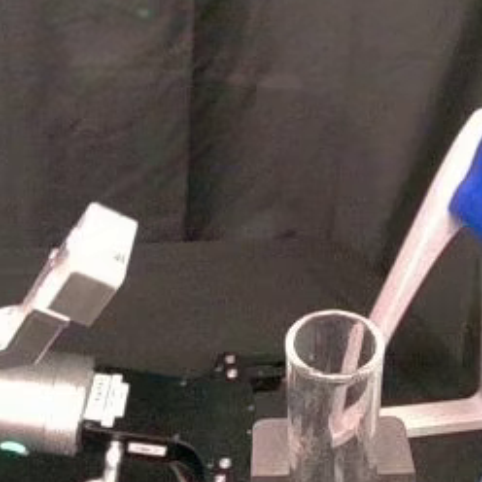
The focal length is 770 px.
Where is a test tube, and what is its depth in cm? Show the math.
Pixel: (335, 346)
Edges: (288, 454), (374, 454)
Apparent span = 374 − 288 = 86 px
Real span ≈ 1.8 cm
Depth = focal length × real span ÷ apparent span = 770 × 1.8 ÷ 86 = 16.1 cm
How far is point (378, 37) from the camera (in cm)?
84.4
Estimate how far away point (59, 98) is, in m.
0.772
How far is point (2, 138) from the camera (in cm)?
77.5
